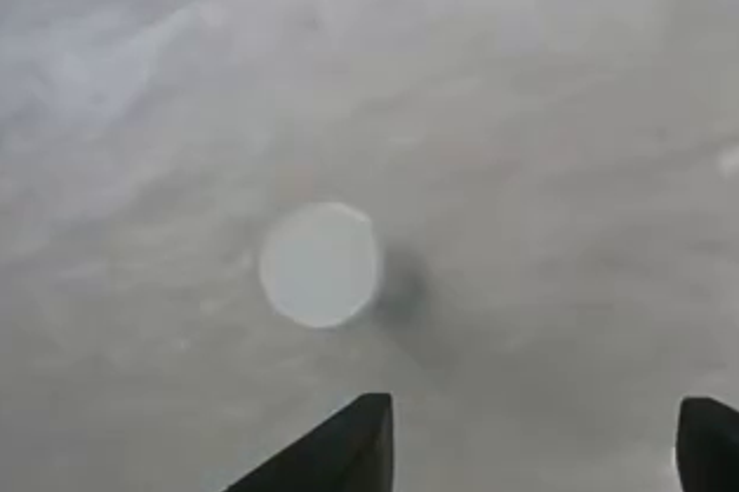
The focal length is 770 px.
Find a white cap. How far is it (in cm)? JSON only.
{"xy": [325, 264], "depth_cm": 16.3}
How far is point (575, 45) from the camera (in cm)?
21.7
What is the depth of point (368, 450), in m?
0.087
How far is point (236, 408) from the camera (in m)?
0.229
